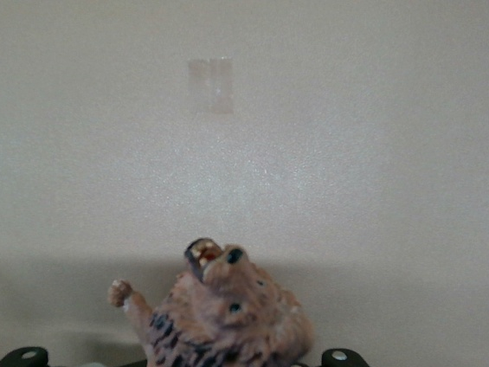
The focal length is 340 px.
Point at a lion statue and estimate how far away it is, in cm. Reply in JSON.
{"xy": [227, 334], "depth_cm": 7.8}
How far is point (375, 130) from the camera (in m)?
0.168
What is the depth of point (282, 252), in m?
0.167
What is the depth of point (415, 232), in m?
0.166
